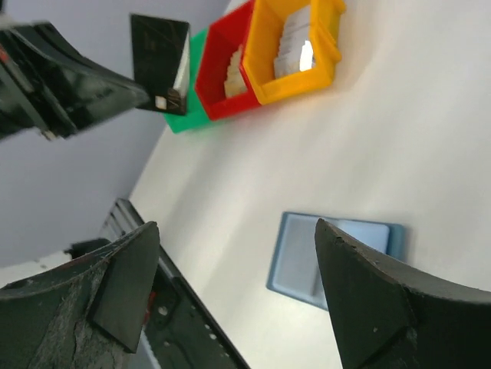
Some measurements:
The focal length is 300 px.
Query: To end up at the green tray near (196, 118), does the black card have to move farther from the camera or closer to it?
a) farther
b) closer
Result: a)
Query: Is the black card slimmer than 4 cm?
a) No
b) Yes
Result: a)
